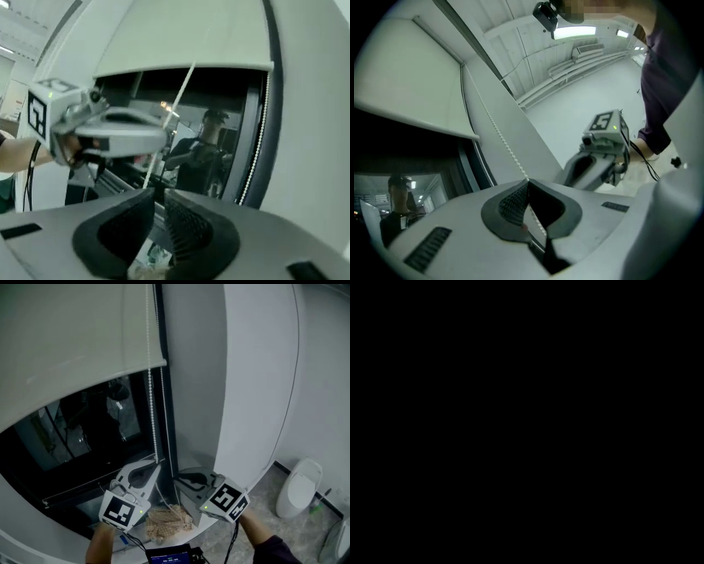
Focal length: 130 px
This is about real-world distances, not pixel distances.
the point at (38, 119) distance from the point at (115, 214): 14.4 cm
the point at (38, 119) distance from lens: 10.0 cm
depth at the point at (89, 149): 13.6 cm
